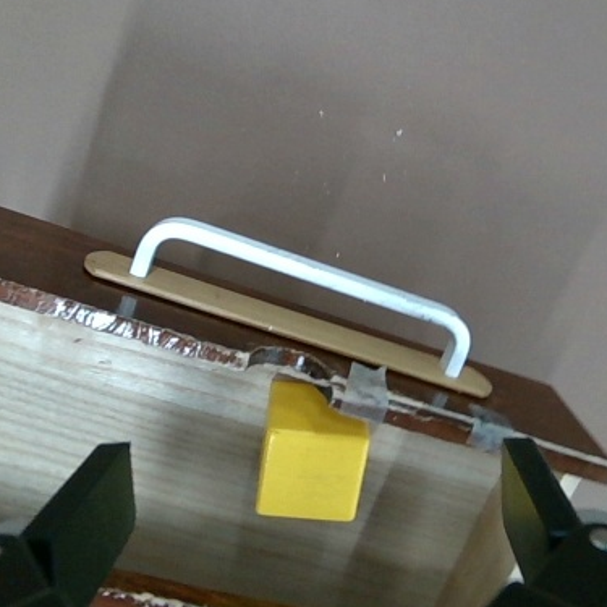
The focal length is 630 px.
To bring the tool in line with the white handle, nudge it left.
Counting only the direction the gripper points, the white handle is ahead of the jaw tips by 122 mm.
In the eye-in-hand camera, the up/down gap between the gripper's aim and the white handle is 44 mm up.
